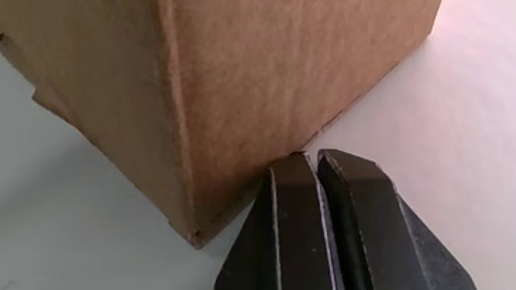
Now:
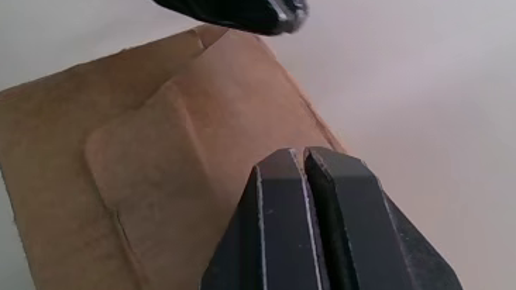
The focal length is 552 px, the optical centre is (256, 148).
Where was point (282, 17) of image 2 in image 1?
moved
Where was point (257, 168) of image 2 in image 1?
on the gripper
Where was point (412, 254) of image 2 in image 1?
on the gripper
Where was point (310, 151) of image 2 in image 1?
on the gripper
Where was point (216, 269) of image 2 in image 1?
on the gripper
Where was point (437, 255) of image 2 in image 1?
on the gripper
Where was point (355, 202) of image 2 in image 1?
on the gripper
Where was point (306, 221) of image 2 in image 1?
on the gripper
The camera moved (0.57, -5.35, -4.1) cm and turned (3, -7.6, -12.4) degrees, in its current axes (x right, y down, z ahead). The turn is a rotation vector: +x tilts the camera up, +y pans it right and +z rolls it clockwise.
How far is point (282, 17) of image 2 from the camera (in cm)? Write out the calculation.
In image 1: it moved, so can't triangulate
Depth ≈ 10.5 cm
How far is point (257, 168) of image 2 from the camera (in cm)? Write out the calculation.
In image 1: it moves with the camera, so can't triangulate
Depth ≈ 9.2 cm
